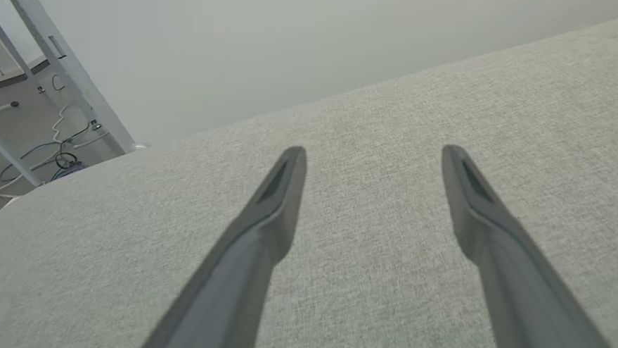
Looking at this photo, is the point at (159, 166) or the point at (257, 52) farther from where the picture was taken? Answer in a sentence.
Between the point at (159, 166) and the point at (257, 52), the one lying at greater depth is the point at (257, 52).
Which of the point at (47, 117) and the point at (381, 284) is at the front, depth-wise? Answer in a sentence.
Measured from the camera, the closer of the point at (47, 117) and the point at (381, 284) is the point at (381, 284).
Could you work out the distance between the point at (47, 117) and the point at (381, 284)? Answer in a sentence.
The actual distance between the point at (47, 117) and the point at (381, 284) is close to 213.6 centimetres.
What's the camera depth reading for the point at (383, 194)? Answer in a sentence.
The estimated depth of the point at (383, 194) from the camera is 21.2 centimetres.
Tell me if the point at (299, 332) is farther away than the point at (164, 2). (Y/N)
N
